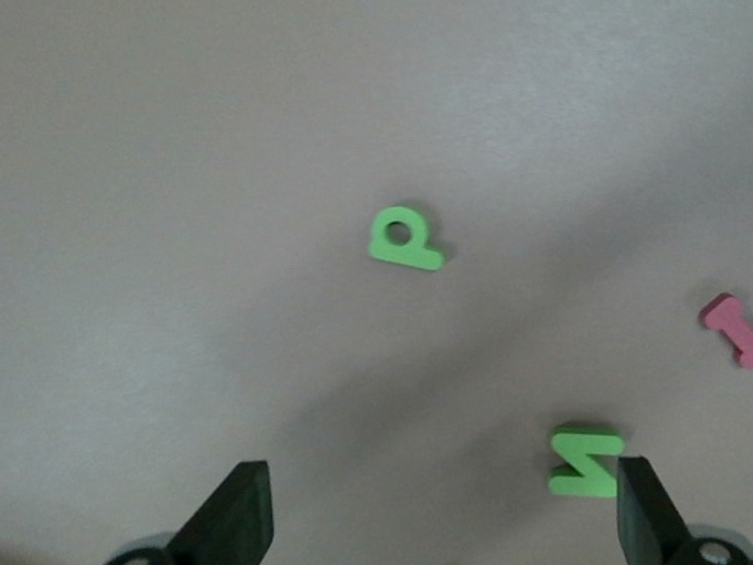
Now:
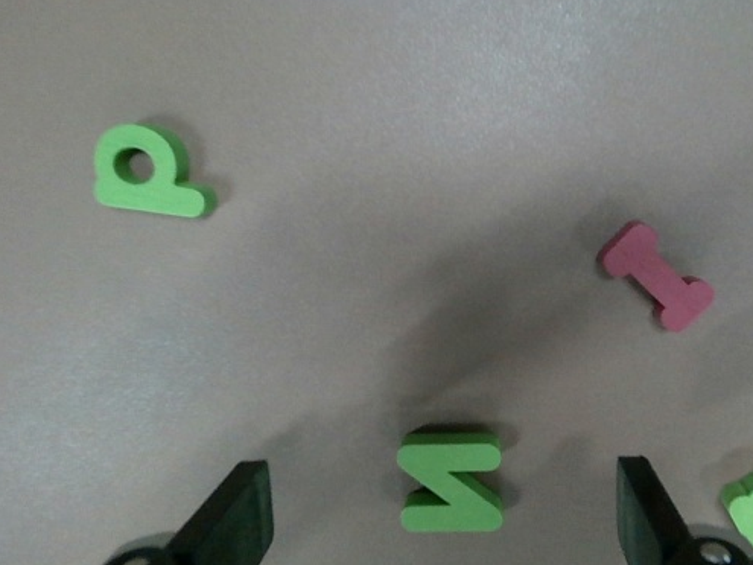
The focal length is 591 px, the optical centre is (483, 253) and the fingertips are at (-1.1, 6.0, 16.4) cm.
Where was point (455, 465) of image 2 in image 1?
[590, 449]
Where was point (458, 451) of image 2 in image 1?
[594, 440]
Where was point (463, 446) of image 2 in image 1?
[597, 437]
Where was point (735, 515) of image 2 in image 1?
out of view
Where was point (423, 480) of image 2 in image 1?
[568, 458]
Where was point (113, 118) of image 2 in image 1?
[385, 201]
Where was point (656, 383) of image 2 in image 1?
[731, 403]
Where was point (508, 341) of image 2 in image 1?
[631, 367]
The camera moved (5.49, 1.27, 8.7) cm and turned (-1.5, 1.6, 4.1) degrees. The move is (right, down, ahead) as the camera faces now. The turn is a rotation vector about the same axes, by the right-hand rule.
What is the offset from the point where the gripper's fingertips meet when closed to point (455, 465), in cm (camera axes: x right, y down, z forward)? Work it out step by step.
Same point in image 1: (590, 449)
Lens distortion: small
Without the rotation = (590, 449) rotated by (1.5, -1.6, -4.1) degrees = (585, 424)
Shift in x = 585 - 455 = 130 px
Pixels from centre = 585 - 483 = 102 px
Depth = (focal length * move right - pixels from centre * move ahead) / shift = (591 * 5.49 - 102 * 8.7) / 130 = (3244.59 - 887.4) / 130 = 2357.19 / 130 = 18.1 cm
Right of the camera = (x - centre x) * depth / focal length = (455 - 483) * 18.1 / 591 = -0.9 cm
Down from the camera = (y - centre y) * depth / focal length = (465 - 253) * 18.1 / 591 = 6.5 cm
Offset = (right, down, depth) - fingertips = (-0.9, 6.5, 18.1) - (-1.1, 6.0, 16.4) = (0.2, 0.5, 1.7) cm
Would the fingertips close on that exact spot? no
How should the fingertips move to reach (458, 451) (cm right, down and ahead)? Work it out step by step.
Same point in image 1: (594, 440)
Lens distortion: small
Without the rotation = (594, 440) rotated by (1.5, -1.6, -4.1) degrees = (589, 415)
Shift in x = 589 - 458 = 131 px
Pixels from centre = 589 - 483 = 106 px
Depth = (focal length * move right - pixels from centre * move ahead) / shift = (591 * 5.49 - 106 * 8.7) / 131 = (3244.59 - 922.2) / 131 = 2322.39 / 131 = 17.7 cm
Right of the camera = (x - centre x) * depth / focal length = (458 - 483) * 17.7 / 591 = -0.7 cm
Down from the camera = (y - centre y) * depth / focal length = (451 - 253) * 17.7 / 591 = 5.9 cm
Offset = (right, down, depth) - fingertips = (-0.7, 5.9, 17.7) - (-1.1, 6.0, 16.4) = (0.4, -0.1, 1.3) cm
Would the fingertips close on that exact spot? maybe
